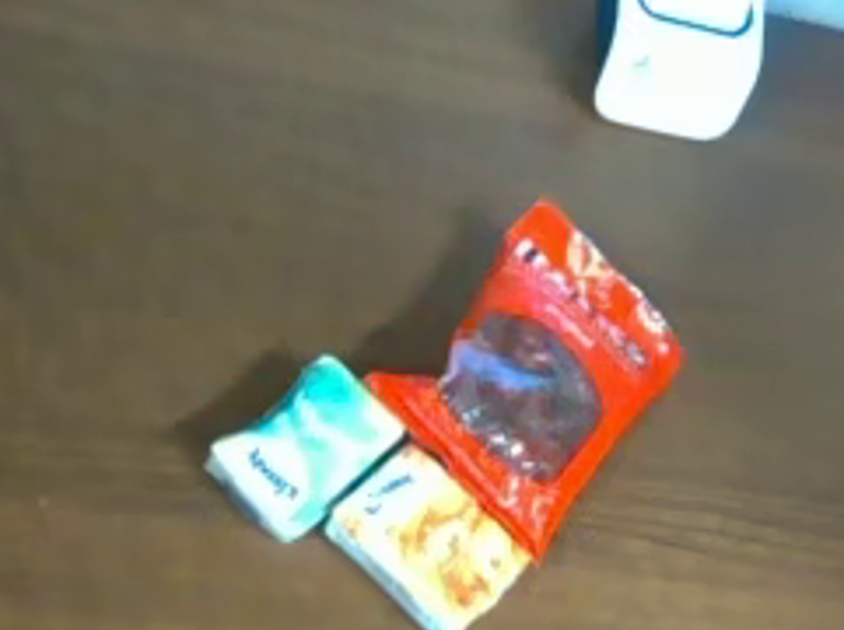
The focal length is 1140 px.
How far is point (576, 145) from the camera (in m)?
0.672
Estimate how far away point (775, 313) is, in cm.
64.6
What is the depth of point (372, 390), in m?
0.512
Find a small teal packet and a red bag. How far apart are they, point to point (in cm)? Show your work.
Small teal packet: at (299, 456), depth ≈ 48.7 cm
Red bag: at (565, 348), depth ≈ 54.5 cm
Gap in the image plane ≈ 12.7 cm
Depth gap = 54.5 − 48.7 = 5.8 cm
Distance = √(gap in the image plane² + depth gap²) = √(12.7² + 5.8²) = 14.0 cm
